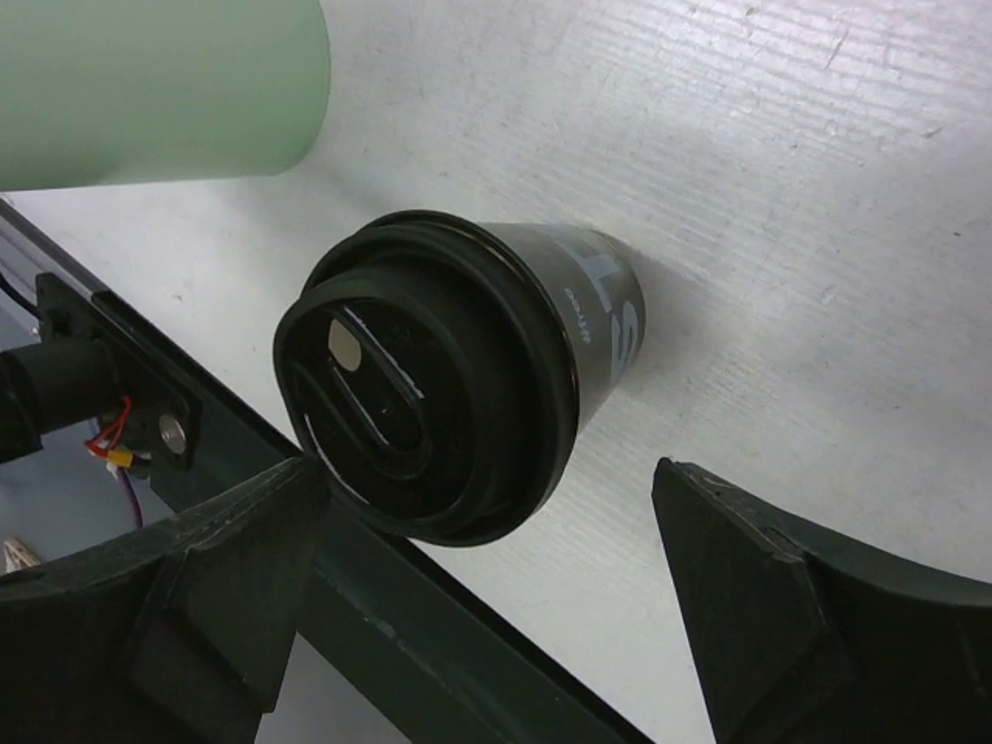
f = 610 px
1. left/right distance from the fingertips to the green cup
left: 12.6 cm
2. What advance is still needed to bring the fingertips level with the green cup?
12.9 cm
